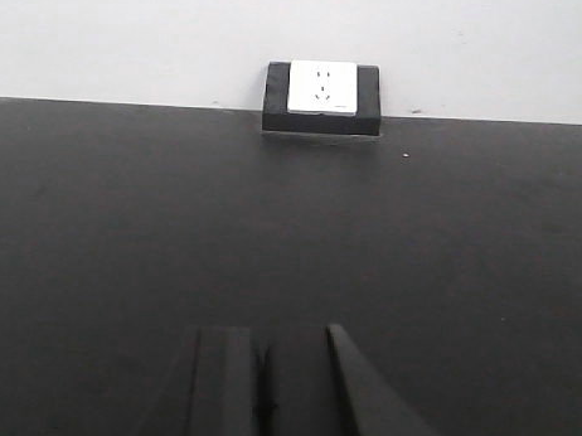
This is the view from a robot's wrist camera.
[request] Which of the two, pixel (5, 311) or pixel (137, 37), is further from the camera?
[reply] pixel (137, 37)
[request] Which of the two, pixel (335, 427) or the black block located at (275, 92), is further from the camera?
[reply] black block located at (275, 92)
[request] Which of the two, pixel (296, 241) or pixel (490, 38), is further from the camera?
[reply] pixel (490, 38)
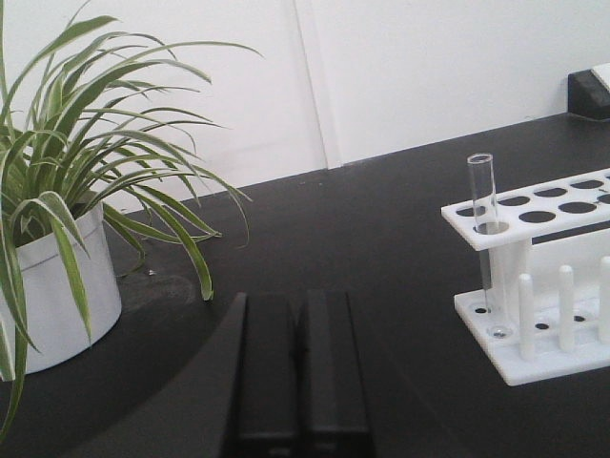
[request] Which of the two, pixel (190, 287) or pixel (510, 420), is further from the camera?
[reply] pixel (190, 287)
[request] Which of the two, pixel (176, 390) or pixel (307, 207), is further from the camera?
[reply] pixel (307, 207)
[request] Which of the two, pixel (565, 309) or pixel (432, 90), is further from the camera?
[reply] pixel (432, 90)
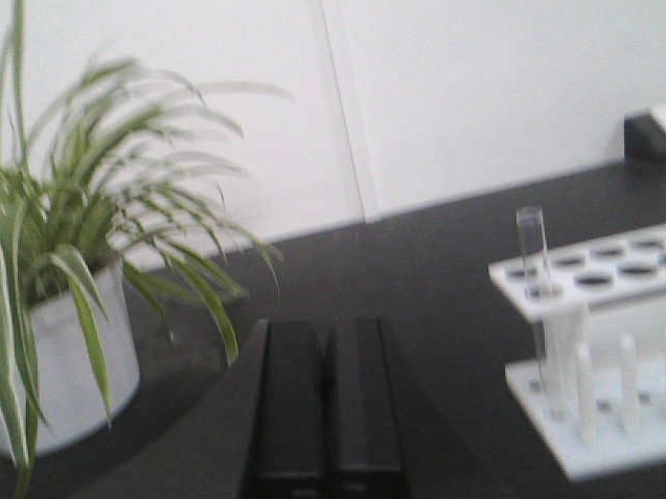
[request] Which of the two, the test tube located at (532, 258) or pixel (371, 233), is further from the camera?
[reply] pixel (371, 233)
[request] Which of the two, pixel (624, 307) or pixel (306, 299), is further from the camera?
[reply] pixel (306, 299)
[request] Which of the two, pixel (291, 172) or the white rack located at (564, 294), is further from the camera?
[reply] pixel (291, 172)
